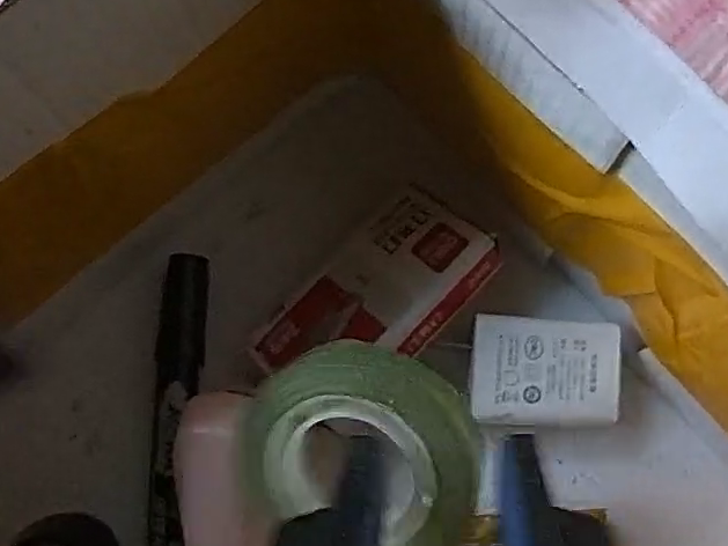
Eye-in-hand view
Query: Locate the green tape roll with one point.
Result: <366, 375>
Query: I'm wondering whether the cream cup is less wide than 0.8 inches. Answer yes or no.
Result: I don't see a cream cup.
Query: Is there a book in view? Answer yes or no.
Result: no
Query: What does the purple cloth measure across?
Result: I don't see a purple cloth.
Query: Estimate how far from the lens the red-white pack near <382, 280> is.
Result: ~8.1 inches
